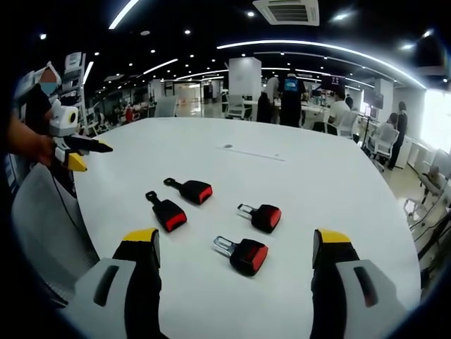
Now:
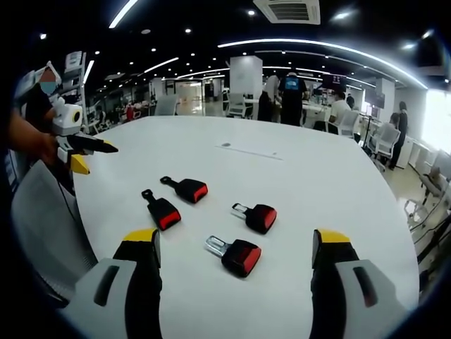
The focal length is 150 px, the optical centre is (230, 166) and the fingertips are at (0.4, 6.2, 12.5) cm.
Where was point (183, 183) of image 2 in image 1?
[187, 185]
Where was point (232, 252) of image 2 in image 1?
[240, 251]
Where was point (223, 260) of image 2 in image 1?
[231, 259]
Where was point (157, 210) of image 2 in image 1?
[162, 211]
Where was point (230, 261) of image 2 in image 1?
[238, 260]
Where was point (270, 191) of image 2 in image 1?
[273, 191]
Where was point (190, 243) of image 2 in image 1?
[197, 243]
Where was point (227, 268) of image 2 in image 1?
[235, 267]
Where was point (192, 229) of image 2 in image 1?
[198, 229]
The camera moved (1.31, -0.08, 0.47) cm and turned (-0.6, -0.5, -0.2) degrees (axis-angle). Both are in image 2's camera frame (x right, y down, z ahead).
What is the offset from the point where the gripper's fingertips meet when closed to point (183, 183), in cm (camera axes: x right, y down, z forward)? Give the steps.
Match in image 1: (187, 185)
Lens distortion: small
Without the rotation = (187, 185) rotated by (0.6, 0.5, 0.2) degrees = (188, 183)
Shift in x = 188 - 183 = 5 px, too small to triangulate
Estimated depth ≈ 35.9 cm
Right of the camera ≈ -11.7 cm
Down from the camera ≈ 4.5 cm
Offset = (right, down, depth) - fingertips = (-11.7, 4.5, 35.9) - (0.4, 6.2, 12.5) = (-12.1, -1.7, 23.4) cm
Is that point where the fingertips would close? no
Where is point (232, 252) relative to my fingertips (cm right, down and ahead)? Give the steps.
Match in image 1: (240, 251)
Lens distortion: too large to triangulate
Estimated depth ≈ 19.7 cm
Right of the camera ≈ 0.3 cm
Down from the camera ≈ 12.9 cm
Offset = (right, down, depth) - fingertips = (0.3, 12.9, 19.7) - (0.4, 6.2, 12.5) = (-0.1, 6.7, 7.2) cm
Is that point where the fingertips would close? no
